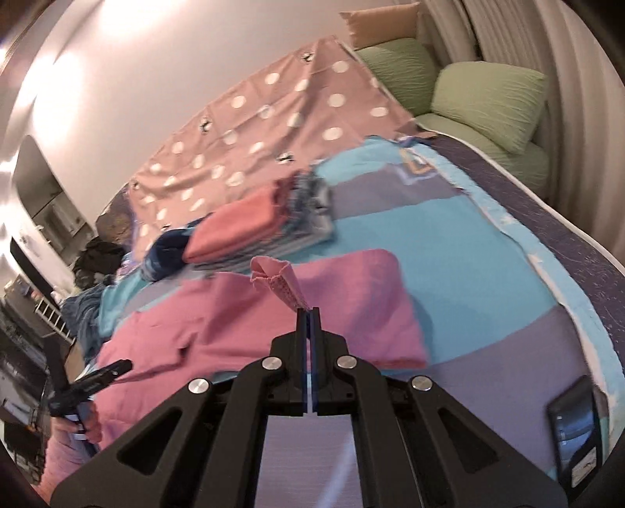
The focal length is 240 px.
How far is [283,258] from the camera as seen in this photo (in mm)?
348

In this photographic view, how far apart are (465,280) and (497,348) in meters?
0.090

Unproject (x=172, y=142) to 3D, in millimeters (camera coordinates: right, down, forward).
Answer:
(-753, -611, 1061)

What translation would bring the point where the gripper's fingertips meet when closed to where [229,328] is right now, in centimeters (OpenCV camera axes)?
(-10.1, 5.7, 14.8)

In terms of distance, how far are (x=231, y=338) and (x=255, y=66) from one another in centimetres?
125.6

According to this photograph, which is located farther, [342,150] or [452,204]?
[342,150]

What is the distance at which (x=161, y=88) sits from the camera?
0.930 metres

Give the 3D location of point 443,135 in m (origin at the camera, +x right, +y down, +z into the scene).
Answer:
(0.393, -0.346, 0.560)

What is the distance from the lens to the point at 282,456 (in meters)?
0.145

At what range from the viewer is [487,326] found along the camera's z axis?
0.184 m

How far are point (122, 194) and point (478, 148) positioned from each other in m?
1.812

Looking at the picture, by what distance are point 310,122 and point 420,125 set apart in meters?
0.426

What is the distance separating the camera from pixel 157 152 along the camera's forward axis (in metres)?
1.091

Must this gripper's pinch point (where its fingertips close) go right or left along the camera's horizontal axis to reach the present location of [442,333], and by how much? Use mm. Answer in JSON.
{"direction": "right", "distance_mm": 128}

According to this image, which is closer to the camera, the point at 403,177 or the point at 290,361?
the point at 290,361

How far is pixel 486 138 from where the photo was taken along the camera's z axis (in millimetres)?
519

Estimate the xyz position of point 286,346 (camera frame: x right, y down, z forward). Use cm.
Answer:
(-0.9, 3.7, 9.2)

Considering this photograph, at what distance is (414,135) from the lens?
0.592 m

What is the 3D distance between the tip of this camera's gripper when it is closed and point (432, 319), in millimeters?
152

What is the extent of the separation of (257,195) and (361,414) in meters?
0.362

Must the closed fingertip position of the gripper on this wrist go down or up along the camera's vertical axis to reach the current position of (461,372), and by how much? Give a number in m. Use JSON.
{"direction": "down", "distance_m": 0.069}

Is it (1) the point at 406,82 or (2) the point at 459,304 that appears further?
(1) the point at 406,82

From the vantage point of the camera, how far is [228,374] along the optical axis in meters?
0.231

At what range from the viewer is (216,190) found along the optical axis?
88.5cm

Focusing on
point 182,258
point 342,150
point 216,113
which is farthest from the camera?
point 216,113

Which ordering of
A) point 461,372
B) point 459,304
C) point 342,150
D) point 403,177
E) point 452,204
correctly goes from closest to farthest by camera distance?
1. point 461,372
2. point 459,304
3. point 452,204
4. point 403,177
5. point 342,150

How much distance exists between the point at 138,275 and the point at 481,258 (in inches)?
42.48
